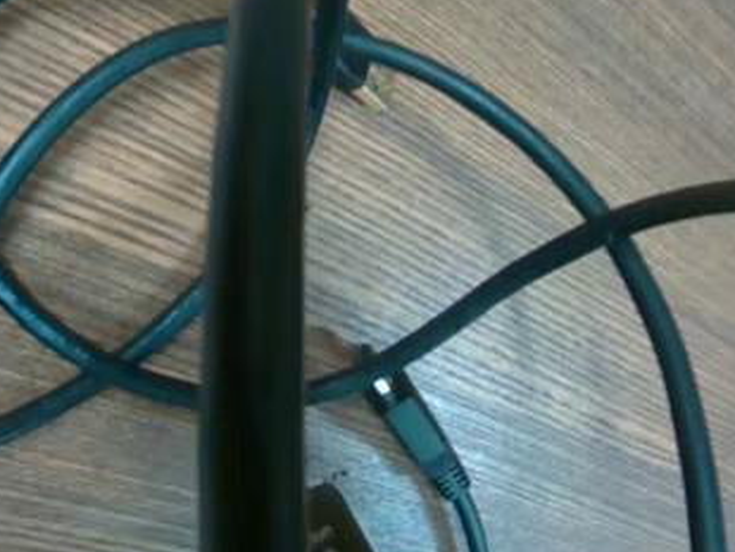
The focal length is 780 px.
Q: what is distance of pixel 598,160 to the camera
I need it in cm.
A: 24.7 cm
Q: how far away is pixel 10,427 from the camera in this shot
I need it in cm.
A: 15.0 cm
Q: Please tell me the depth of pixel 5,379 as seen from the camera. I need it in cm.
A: 15.3 cm
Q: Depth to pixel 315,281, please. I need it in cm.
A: 19.3 cm
